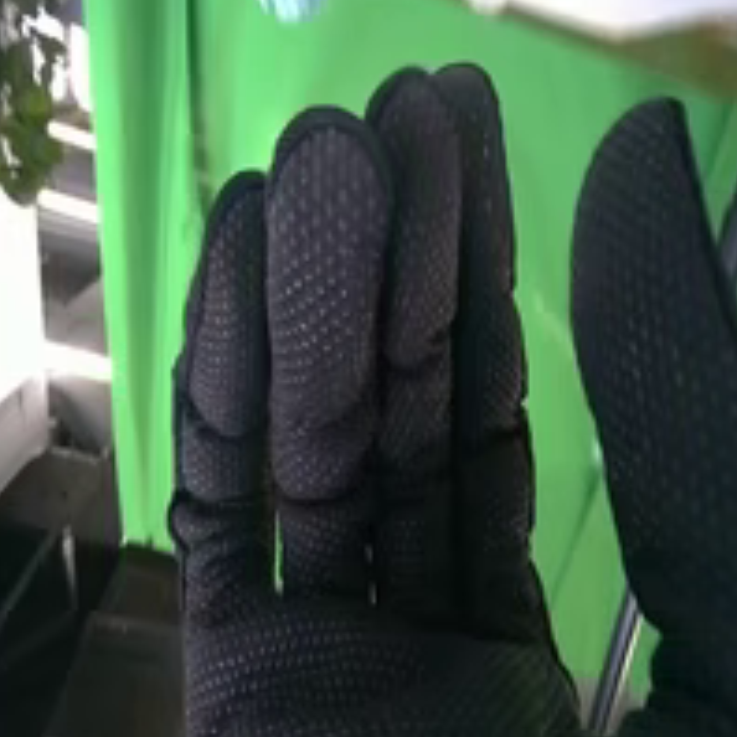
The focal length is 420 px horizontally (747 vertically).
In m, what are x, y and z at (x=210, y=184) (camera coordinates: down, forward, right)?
(-0.282, 1.141, -0.430)

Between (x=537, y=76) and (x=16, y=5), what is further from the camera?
(x=16, y=5)

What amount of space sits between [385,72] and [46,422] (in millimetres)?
3153

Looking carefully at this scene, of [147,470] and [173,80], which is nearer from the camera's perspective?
[173,80]

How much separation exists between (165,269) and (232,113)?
32.5cm

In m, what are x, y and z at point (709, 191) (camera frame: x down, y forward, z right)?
(-0.261, 1.090, 0.891)

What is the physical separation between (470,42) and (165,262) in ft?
2.963

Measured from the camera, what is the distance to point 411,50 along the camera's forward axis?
109.4cm

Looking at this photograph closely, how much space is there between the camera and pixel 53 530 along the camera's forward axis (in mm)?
2588

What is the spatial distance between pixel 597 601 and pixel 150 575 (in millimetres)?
2378

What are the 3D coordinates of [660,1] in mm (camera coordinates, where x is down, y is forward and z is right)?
(-90, 182, 127)

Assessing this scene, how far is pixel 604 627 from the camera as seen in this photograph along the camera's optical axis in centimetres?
144.0

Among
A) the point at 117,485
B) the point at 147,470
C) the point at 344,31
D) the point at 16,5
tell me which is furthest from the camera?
the point at 117,485

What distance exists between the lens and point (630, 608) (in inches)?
17.10

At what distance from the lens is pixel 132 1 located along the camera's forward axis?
102.9 centimetres

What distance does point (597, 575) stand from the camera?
4.559ft

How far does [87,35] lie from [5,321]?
232.7 centimetres

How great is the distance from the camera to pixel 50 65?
2.348 m

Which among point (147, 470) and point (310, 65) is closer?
point (310, 65)

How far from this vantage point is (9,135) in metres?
2.314

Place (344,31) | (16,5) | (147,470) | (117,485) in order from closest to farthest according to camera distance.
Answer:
(344,31)
(147,470)
(16,5)
(117,485)

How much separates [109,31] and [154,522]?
84.0 cm

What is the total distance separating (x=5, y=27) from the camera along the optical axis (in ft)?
7.246
